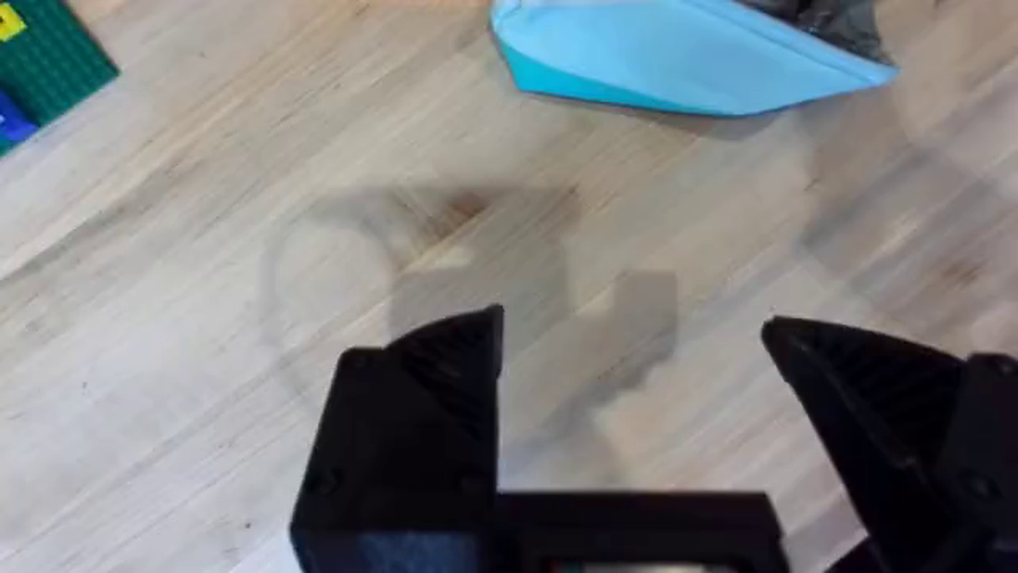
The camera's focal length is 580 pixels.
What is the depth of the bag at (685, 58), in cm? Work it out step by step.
Actual size ≈ 21.6 cm
Edge pixels: (505, 58), (862, 58)
Size in the image = 862 - 505 = 357 px
Distance = focal length × actual size / size in the image = 580 × 21.6 / 357 = 35.1 cm
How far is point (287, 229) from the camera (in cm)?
36.9
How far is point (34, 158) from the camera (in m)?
0.352
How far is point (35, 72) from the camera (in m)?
0.348
